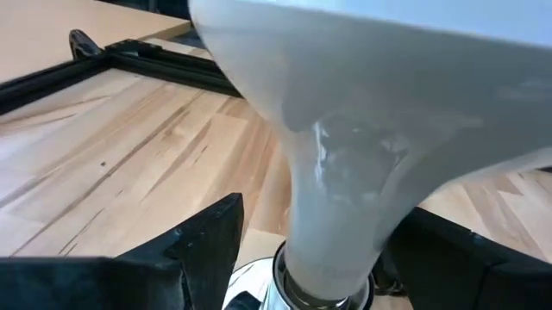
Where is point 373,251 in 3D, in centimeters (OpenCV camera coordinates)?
(2.9, 2.9, 8.5)

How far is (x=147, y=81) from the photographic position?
1.285 feet

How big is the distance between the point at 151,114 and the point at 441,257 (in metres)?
0.32

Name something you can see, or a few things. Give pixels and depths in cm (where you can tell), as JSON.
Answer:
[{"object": "shiny silver socket", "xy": [266, 288]}, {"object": "lightbulb", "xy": [345, 164], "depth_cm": 6.4}]

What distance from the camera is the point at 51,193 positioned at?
20.9 centimetres

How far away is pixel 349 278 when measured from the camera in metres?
0.09

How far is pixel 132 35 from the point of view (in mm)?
561

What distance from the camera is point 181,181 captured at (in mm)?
244

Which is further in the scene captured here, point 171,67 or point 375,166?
point 171,67

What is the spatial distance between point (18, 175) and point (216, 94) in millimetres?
238

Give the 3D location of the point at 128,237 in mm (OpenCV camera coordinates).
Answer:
(-103, 54, 191)

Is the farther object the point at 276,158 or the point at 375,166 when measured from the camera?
the point at 276,158

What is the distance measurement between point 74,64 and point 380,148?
0.43 m

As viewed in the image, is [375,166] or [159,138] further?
[159,138]

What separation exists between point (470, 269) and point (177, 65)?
43.7 cm

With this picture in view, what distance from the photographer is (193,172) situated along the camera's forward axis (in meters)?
0.26

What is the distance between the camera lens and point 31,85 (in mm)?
301

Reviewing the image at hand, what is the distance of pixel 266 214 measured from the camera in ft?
0.75
